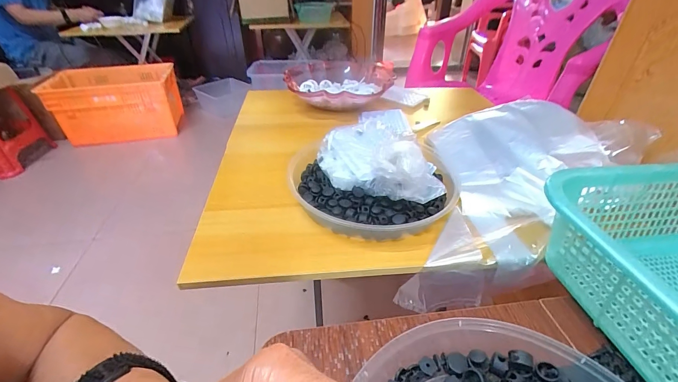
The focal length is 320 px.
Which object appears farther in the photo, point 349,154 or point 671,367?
point 349,154

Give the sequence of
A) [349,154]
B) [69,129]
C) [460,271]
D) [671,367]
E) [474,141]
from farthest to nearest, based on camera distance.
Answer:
[69,129], [474,141], [349,154], [460,271], [671,367]

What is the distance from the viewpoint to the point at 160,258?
1.62 m

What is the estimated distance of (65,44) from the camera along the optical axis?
5.440ft

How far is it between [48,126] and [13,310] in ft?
5.67

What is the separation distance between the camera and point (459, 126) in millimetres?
556

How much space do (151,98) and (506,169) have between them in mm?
1560

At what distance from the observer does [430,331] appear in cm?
25.8

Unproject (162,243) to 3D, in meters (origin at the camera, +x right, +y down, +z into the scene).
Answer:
(-0.907, 0.271, 1.630)

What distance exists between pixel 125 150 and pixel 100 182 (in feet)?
0.65

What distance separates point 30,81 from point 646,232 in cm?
200.4

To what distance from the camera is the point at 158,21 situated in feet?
5.24

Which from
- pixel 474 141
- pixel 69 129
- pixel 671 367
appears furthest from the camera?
pixel 69 129

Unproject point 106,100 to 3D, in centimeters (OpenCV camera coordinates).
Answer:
(-103.8, -40.5, 142.3)

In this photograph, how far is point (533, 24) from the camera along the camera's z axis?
1.28 m

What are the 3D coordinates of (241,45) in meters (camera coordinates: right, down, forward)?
(-0.586, -0.875, 1.915)

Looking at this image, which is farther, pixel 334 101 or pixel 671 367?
pixel 334 101

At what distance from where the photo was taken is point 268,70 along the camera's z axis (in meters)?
1.95

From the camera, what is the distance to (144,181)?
161.6cm

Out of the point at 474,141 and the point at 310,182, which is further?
the point at 474,141

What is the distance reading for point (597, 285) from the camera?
0.29 meters

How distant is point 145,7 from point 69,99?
602mm

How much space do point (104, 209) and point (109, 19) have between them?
1000 millimetres
